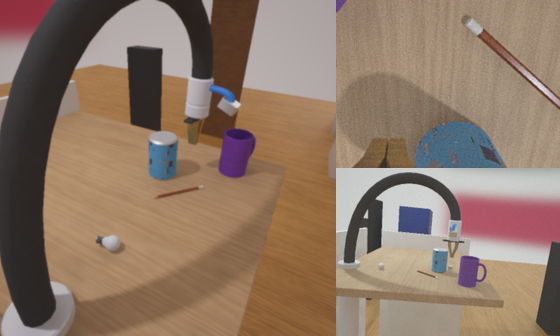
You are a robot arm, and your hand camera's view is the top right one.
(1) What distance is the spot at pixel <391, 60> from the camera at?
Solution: 191 millimeters
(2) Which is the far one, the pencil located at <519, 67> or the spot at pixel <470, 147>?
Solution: the pencil located at <519, 67>
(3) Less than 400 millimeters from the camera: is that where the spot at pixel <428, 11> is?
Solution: yep
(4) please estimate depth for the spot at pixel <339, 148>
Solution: 208 millimeters
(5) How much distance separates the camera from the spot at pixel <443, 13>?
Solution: 186 millimeters
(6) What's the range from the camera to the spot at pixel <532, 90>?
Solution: 218 millimeters
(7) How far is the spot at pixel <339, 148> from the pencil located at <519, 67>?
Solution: 175 millimeters
